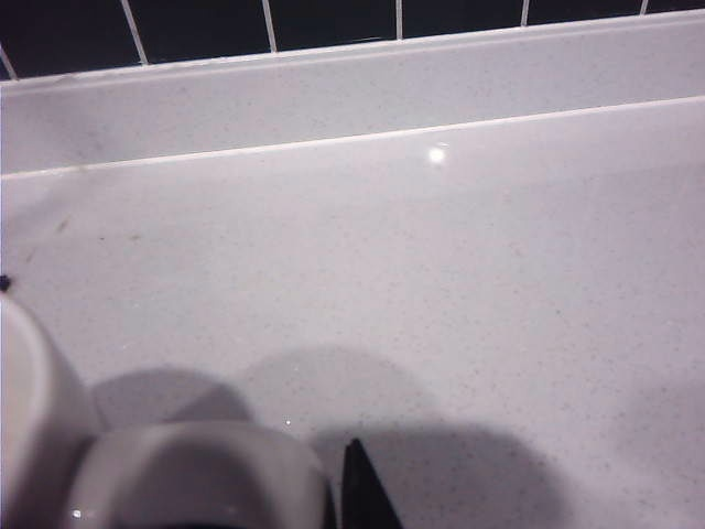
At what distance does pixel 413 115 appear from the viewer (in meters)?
0.326

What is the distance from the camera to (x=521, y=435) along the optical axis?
16.3cm

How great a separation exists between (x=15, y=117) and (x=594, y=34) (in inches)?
13.90

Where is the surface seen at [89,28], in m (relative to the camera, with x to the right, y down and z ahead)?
(-0.154, -0.135, 0.288)

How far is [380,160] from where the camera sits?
0.311 m

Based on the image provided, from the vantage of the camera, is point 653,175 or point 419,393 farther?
point 653,175

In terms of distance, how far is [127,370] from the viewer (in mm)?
195

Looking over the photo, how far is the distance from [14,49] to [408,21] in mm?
231

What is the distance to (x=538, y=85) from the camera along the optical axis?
0.323m

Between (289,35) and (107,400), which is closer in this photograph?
(107,400)

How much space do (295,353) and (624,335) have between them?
0.127 meters

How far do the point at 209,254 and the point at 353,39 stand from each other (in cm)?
16.1

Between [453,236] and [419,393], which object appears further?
[453,236]

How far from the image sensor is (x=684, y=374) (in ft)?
0.583

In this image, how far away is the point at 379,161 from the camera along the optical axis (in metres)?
0.310

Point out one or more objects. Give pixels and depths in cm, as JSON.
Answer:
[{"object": "pale counter", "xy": [442, 288], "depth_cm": 22.0}]

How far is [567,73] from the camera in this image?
0.320 m

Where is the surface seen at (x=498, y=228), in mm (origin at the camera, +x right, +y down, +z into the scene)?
(70, -17, 250)
